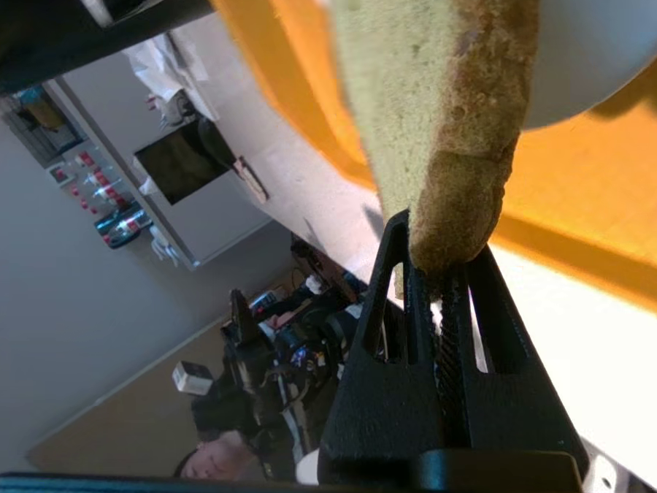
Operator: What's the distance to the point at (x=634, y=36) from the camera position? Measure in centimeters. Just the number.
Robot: 9.2
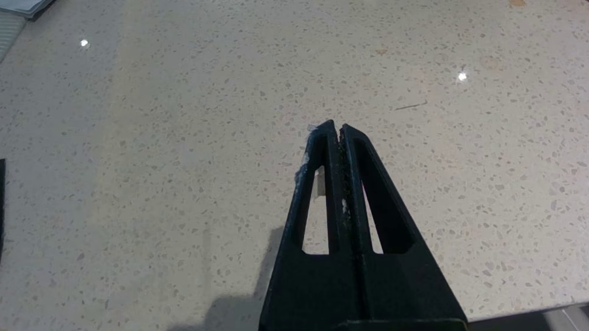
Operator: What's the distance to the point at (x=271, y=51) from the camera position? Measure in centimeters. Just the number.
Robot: 32.4
